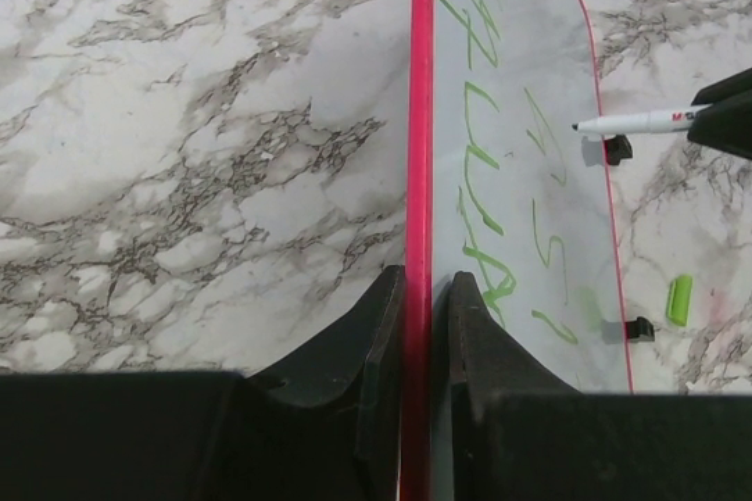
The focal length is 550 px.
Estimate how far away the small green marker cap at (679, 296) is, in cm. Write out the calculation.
Actual span ≈ 4.1 cm
Endpoints: (675, 324), (683, 274)
Span in pixels = √((683 - 675)² + (324 - 274)²) = 51 px
Depth = focal length · actual span / span in pixels = 550 · 4.1 / 51 = 44.2 cm
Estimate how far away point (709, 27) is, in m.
0.56
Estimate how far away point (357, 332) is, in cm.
9.7
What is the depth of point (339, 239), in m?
0.37
